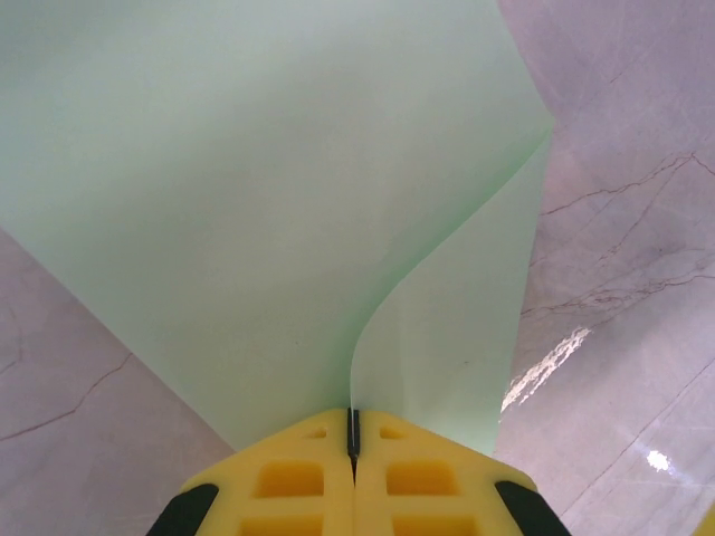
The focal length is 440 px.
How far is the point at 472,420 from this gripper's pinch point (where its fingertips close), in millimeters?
33

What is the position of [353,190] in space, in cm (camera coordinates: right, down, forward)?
(0.0, -1.6, 8.6)

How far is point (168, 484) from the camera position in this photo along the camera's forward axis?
0.269 ft

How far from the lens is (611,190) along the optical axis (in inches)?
4.48

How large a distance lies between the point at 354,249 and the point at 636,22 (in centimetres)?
9.2

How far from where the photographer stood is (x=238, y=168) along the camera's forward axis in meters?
0.08

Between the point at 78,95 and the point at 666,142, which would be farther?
the point at 666,142

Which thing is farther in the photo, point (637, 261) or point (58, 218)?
point (637, 261)

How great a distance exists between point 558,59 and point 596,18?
0.01m

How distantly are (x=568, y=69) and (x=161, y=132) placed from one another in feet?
0.30

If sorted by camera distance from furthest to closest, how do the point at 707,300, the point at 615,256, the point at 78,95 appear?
the point at 707,300, the point at 615,256, the point at 78,95

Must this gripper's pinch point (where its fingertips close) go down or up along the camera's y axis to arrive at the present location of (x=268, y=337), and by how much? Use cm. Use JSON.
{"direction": "up", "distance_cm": 2.2}

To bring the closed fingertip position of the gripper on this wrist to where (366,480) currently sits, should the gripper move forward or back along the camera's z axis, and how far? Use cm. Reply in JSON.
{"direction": "back", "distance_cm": 2.9}

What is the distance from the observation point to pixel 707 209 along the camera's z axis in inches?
5.14

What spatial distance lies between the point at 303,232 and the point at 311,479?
43mm

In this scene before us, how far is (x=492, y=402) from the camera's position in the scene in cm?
11.0

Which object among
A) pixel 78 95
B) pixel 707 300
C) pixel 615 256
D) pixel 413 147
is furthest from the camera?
pixel 707 300

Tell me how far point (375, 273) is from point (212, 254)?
0.03m

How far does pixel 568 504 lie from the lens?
12.9cm

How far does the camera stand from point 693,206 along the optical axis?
0.419ft

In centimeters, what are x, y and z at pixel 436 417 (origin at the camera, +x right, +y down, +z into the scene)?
(2.0, 3.5, 10.3)

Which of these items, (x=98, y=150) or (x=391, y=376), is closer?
(x=98, y=150)

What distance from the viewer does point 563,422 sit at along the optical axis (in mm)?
122

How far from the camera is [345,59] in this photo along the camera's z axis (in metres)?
0.08

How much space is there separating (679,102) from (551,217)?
53 mm

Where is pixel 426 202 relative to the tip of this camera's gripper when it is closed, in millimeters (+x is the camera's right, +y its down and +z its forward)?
(15, -49, 0)

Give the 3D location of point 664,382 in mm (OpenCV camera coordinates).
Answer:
(99, 36, 137)
